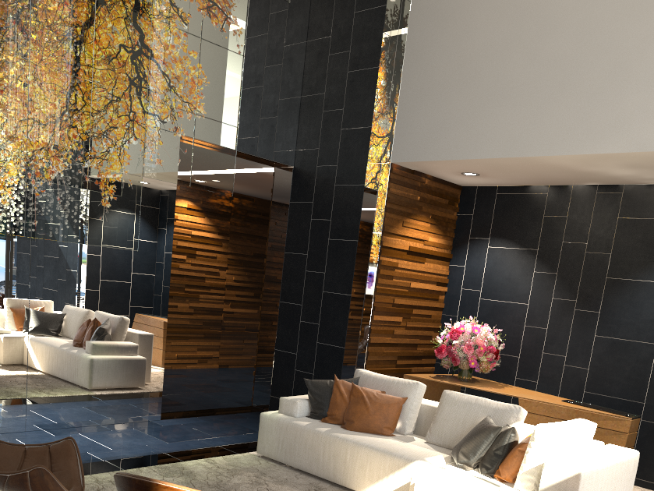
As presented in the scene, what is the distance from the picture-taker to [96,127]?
5202mm

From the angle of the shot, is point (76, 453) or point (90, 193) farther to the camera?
point (90, 193)

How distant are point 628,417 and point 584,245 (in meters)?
1.92

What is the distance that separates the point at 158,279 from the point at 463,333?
311 cm

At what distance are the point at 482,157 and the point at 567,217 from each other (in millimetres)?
1366

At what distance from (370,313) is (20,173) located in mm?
3536

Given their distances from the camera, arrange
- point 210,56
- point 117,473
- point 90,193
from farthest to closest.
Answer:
point 210,56 > point 90,193 > point 117,473

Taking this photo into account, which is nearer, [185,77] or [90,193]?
[90,193]

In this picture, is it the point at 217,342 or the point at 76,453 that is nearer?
the point at 76,453

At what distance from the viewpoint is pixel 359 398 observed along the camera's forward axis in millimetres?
5390

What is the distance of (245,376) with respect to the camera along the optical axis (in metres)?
10.3

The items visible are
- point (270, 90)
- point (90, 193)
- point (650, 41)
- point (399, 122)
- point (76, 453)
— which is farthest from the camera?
point (270, 90)

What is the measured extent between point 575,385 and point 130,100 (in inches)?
191

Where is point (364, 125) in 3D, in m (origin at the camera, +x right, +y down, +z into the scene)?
(0.37, -1.16, 7.32)

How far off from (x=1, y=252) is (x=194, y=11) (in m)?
2.44

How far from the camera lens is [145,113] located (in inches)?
217

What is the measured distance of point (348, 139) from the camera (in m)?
7.45

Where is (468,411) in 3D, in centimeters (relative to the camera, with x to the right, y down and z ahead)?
(109, 124, 503)

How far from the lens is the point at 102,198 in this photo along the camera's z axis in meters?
5.23

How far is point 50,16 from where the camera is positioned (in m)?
4.97

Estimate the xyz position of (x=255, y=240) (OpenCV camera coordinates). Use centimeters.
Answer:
(-119, -7, 1145)

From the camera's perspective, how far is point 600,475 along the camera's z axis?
3.99 m

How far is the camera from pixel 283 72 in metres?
7.79
